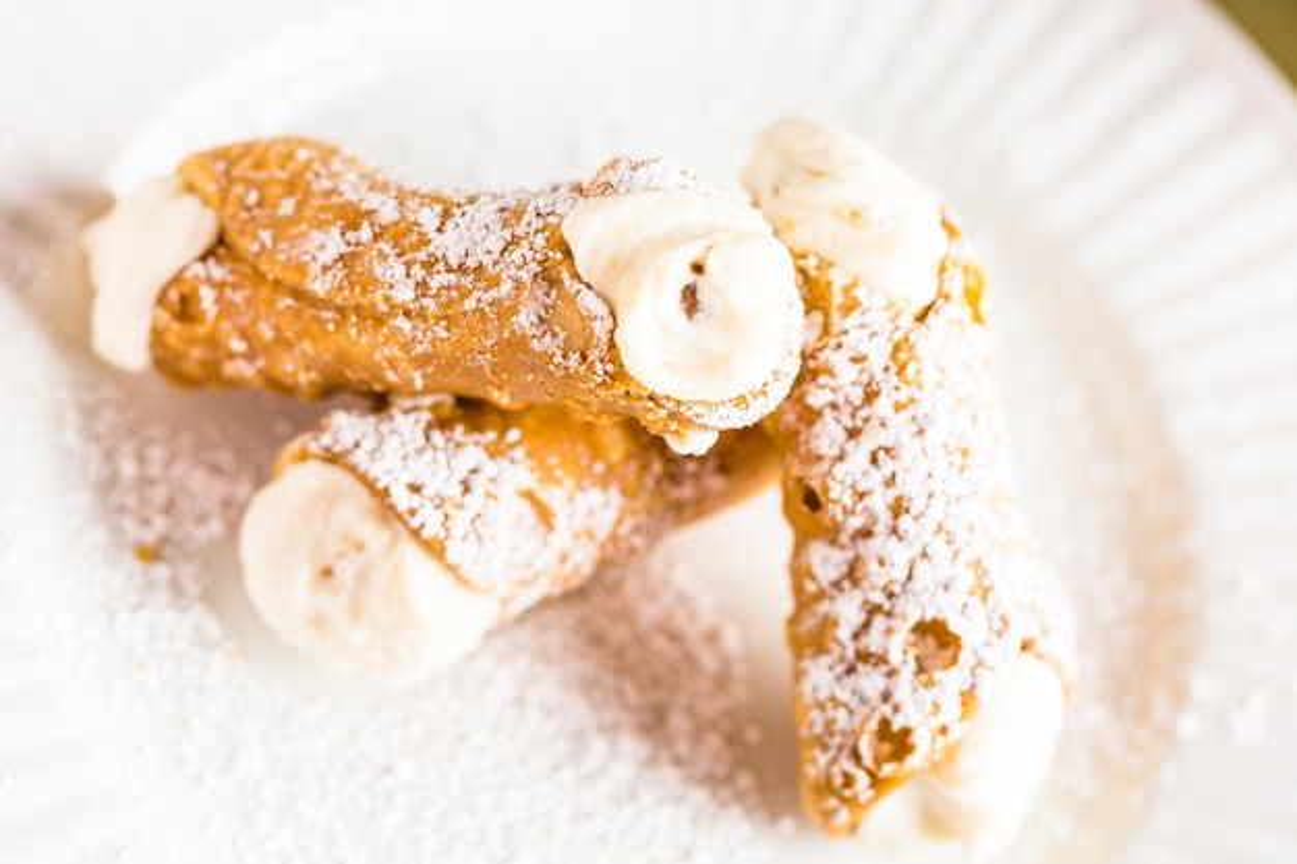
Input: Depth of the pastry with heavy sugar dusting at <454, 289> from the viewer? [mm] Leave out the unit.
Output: 331
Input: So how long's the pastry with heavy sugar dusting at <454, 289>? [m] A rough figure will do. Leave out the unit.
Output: 0.10
